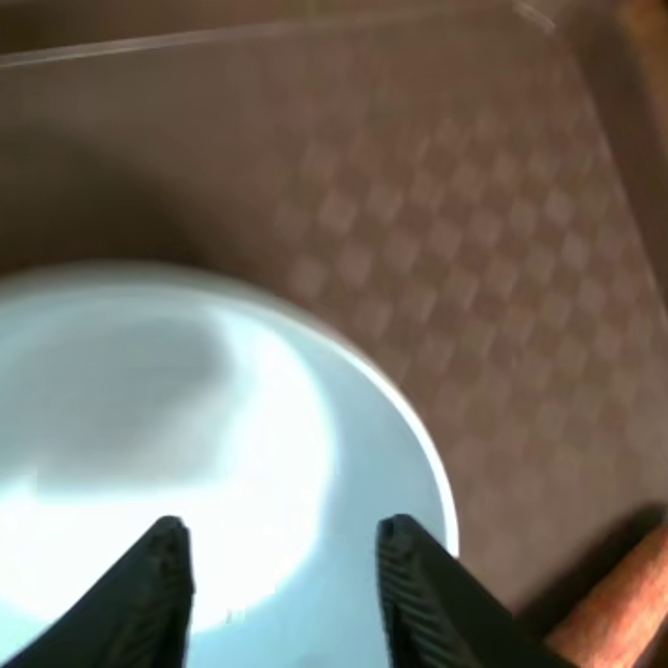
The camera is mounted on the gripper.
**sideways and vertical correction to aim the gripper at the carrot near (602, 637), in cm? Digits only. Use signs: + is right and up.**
[+10.0, -9.2]

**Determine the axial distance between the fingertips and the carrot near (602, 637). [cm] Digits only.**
5.3

